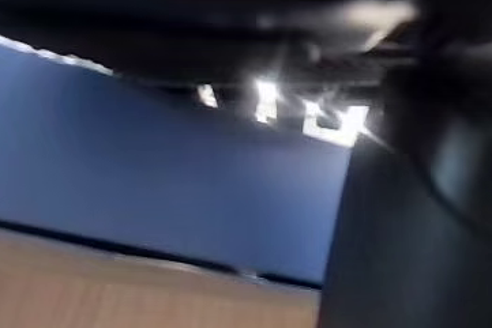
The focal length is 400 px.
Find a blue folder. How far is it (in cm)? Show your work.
Location: (23, 159)
Edge pixels: (41, 233), (90, 71)
Apparent size = sqrt((90 - 41)^2 + (233 - 71)^2) = 169 px
True size ≈ 2.6 cm
Depth = focal length * true size / apparent size = 400 * 2.6 / 169 = 6.2 cm
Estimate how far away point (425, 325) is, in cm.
5.0
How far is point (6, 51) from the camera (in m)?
0.06
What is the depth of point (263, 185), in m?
0.07
